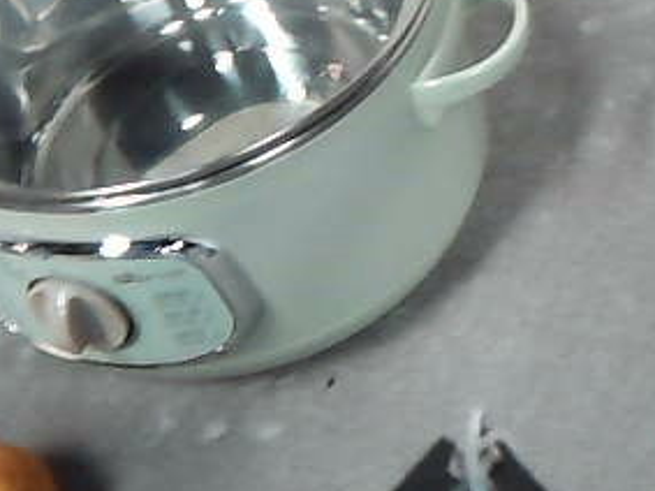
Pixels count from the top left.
If the camera had to face the lid squarely, which way would it rotate, left or right?
Left.
Would nudging the camera leftward bring the pot seen at (x=174, y=82) closer to the middle of the view?
Yes.
With only a small cloth at hand, which would be easier to cover completely, the knob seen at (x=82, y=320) or the pot seen at (x=174, y=82)?
The knob.
If a sorter got both items wrong, which would it have put in the 'large' bin: the knob or the pot seen at (x=174, y=82)?
The knob.
Scanning the photo bottom row first and moving up, which gets encountered later, the lid or the knob?
The lid.
